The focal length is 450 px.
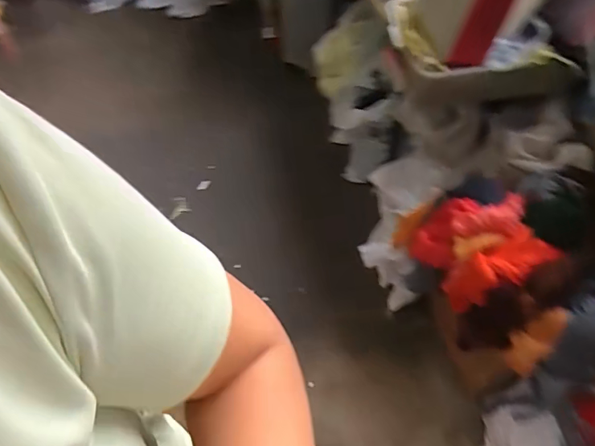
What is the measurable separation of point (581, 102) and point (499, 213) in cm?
34.4

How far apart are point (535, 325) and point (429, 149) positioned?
2.036 feet

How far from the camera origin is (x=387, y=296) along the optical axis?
4.631 feet

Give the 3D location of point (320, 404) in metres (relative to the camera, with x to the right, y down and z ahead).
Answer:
(0.065, 0.515, 1.251)

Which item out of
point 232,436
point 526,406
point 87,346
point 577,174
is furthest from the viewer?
point 526,406

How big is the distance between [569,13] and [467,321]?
0.750m

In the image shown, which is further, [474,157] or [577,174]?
[474,157]

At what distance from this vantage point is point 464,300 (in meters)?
1.019

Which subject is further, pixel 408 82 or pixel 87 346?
pixel 408 82

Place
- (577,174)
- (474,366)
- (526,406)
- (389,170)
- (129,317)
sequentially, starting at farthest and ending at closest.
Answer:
(389,170), (474,366), (526,406), (577,174), (129,317)

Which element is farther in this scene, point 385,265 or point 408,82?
point 385,265

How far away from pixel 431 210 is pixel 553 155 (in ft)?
0.991

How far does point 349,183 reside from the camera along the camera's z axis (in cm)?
176.6

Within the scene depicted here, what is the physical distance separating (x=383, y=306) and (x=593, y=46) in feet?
2.850

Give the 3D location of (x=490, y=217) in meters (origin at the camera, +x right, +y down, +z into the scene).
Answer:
(0.426, -0.011, 0.976)

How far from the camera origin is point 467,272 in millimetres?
1004

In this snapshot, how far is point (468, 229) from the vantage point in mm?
1007

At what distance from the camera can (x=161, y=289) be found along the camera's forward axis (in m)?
0.222

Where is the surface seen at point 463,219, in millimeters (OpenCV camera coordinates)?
(380, -8, 1015)

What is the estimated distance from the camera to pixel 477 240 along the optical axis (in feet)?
3.263

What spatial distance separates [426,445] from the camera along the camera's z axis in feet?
3.994

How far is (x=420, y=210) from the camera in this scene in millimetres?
1215

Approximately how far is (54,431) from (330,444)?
1.186 metres
